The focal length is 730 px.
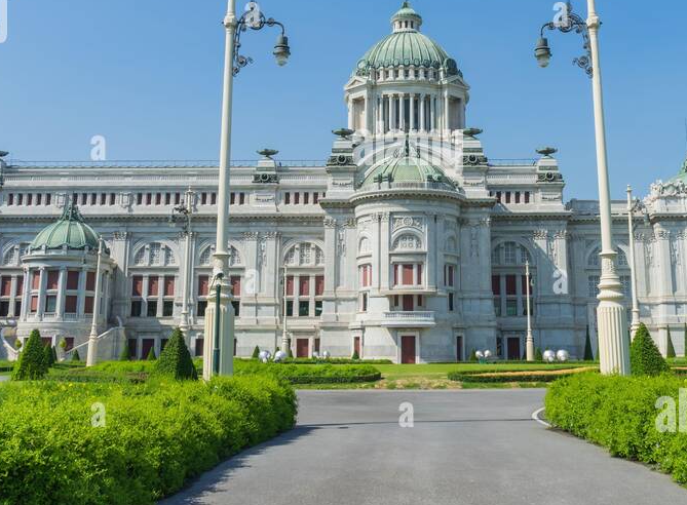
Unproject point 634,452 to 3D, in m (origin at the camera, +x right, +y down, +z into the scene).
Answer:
(6.10, 4.17, 15.24)

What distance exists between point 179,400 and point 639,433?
9.44 meters

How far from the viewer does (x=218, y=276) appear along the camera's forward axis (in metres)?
21.7

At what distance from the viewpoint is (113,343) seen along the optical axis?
247 ft

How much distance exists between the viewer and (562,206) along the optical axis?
7450 centimetres

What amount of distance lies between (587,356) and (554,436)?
45.6 meters

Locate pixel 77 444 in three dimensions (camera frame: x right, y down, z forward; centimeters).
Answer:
(-336, 243, 993)

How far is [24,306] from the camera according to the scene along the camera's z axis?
241 feet

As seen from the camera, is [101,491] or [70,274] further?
[70,274]

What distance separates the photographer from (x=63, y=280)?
7213 cm

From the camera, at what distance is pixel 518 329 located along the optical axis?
72843 millimetres

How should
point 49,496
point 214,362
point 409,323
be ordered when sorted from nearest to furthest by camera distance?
point 49,496
point 214,362
point 409,323

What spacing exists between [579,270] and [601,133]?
5617 cm

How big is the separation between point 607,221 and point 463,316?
154ft

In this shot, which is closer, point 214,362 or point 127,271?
point 214,362

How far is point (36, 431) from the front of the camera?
9519 mm

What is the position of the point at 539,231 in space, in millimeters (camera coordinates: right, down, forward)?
(20207, -2173, 73987)

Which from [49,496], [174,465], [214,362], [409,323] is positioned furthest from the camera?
[409,323]

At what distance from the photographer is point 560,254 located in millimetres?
73180

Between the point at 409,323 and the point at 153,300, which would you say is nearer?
the point at 409,323

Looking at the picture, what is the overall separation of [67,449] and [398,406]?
21.3 meters

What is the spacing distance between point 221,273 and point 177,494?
9681 mm

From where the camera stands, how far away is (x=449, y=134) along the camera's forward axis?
7780cm
